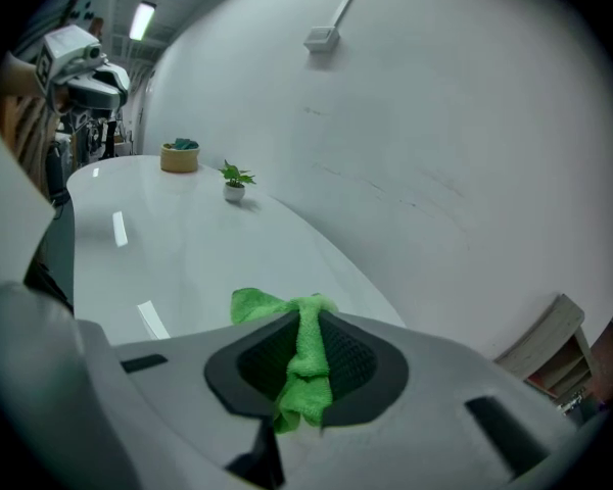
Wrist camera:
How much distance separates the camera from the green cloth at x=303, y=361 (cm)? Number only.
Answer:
8.4
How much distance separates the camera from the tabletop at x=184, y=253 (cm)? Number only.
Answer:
20.3
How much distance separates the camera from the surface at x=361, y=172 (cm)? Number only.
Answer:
36.8
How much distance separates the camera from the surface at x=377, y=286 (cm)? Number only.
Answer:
43.5
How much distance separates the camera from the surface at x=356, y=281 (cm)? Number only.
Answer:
30.9
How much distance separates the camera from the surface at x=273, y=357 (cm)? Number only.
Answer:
7.1
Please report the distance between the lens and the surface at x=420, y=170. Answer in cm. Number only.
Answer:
29.8
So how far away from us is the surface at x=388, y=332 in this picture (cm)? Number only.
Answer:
6.6
